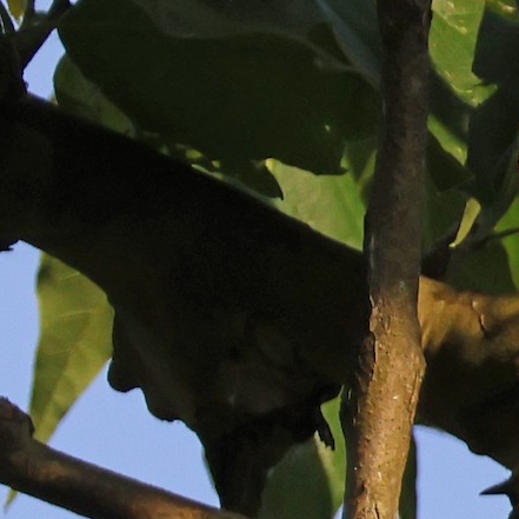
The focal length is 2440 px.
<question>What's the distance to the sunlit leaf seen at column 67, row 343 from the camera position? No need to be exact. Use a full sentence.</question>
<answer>In camera coordinates, the sunlit leaf seen at column 67, row 343 has a depth of 118 cm.</answer>
